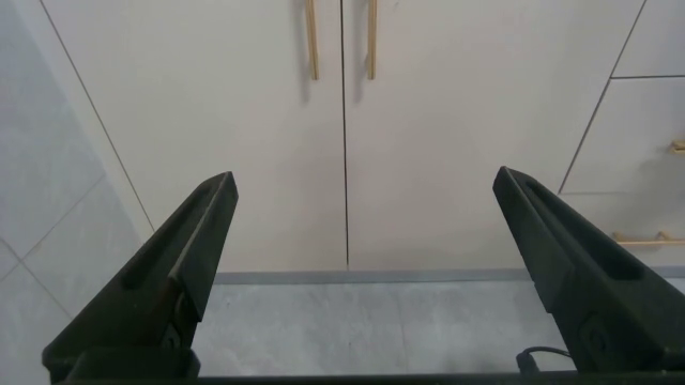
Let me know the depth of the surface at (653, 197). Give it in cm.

about 65.8 cm

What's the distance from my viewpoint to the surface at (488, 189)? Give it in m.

about 0.642 m

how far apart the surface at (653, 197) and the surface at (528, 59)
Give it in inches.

about 16.5 in

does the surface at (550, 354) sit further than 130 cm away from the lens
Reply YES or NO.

NO

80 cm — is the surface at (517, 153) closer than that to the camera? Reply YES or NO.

YES

